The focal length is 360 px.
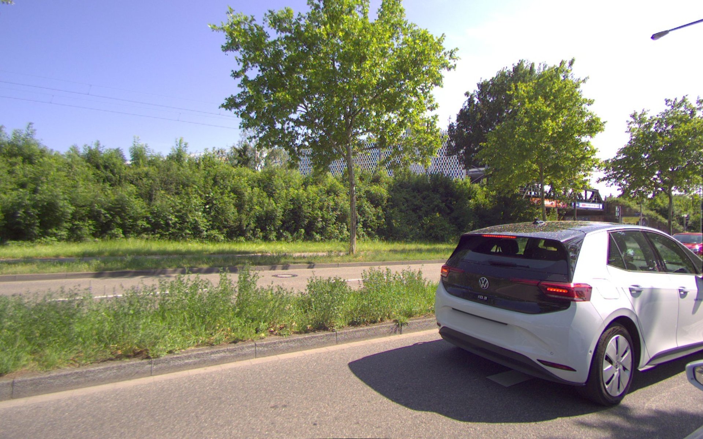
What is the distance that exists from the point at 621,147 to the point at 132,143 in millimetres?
41903

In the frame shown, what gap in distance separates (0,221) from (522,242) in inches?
946

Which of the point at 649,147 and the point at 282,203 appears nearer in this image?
the point at 282,203

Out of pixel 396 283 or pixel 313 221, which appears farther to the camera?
pixel 313 221

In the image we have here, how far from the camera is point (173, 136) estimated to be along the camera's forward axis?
2839cm

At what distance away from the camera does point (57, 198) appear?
18.7 metres

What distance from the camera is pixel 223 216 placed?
23787mm

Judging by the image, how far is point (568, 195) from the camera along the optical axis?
35.3 m

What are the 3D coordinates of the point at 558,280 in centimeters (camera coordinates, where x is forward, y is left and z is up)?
(287, -163, -44)

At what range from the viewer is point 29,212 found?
18.0 m

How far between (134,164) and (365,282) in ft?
90.7

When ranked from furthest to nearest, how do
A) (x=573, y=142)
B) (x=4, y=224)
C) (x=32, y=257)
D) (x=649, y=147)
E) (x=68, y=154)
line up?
1. (x=649, y=147)
2. (x=68, y=154)
3. (x=573, y=142)
4. (x=4, y=224)
5. (x=32, y=257)

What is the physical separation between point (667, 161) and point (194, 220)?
3772 cm

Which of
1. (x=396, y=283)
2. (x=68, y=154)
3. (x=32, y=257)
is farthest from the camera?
(x=68, y=154)

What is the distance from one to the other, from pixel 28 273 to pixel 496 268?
11077 mm

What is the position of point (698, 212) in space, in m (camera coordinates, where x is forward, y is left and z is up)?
(60.06, -57.37, 1.52)

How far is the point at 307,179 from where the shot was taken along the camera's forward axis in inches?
1136

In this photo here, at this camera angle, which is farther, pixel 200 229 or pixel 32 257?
pixel 200 229

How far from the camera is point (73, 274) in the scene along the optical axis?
952 cm

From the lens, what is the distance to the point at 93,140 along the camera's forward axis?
25.4 m

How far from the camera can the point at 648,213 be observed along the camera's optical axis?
60.3 meters

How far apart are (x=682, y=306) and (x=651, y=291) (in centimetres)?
64

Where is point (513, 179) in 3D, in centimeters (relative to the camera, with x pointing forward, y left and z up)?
(2169, -956, 246)
